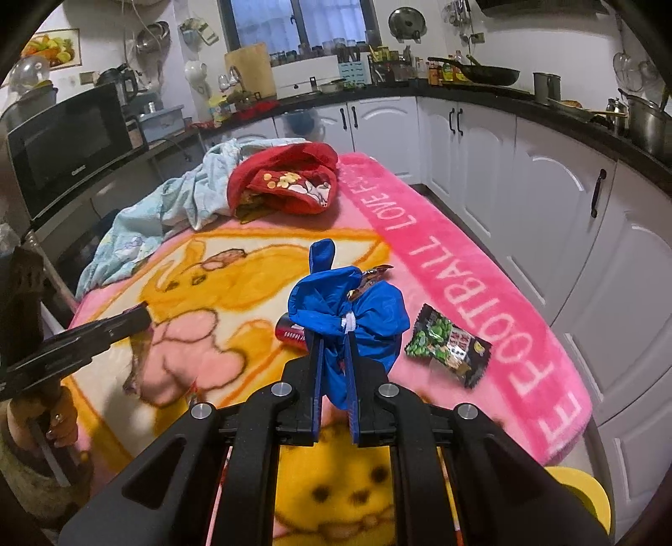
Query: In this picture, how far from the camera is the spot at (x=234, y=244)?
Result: The estimated depth of the spot at (x=234, y=244) from the camera is 41.5 centimetres.
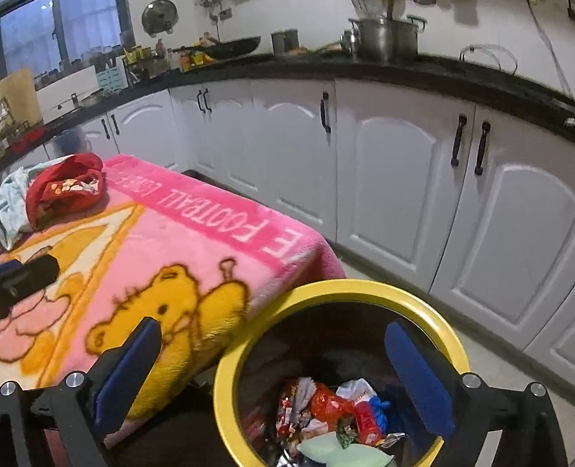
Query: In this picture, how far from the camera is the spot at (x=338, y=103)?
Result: The estimated depth of the spot at (x=338, y=103) from the camera is 71.2 centimetres.
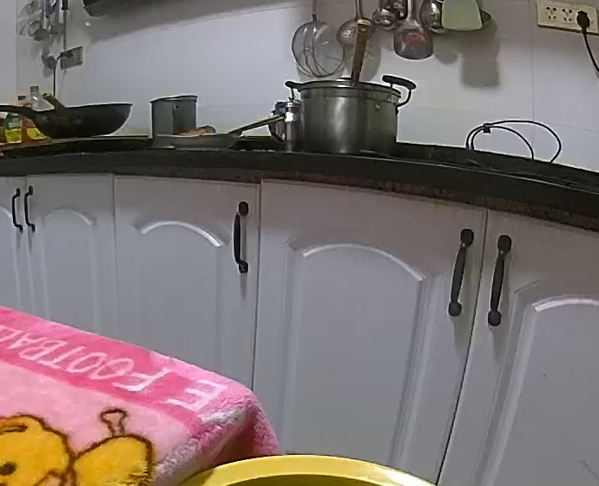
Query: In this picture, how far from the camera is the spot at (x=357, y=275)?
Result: The estimated depth of the spot at (x=357, y=275) from the camera is 84.1 centimetres.
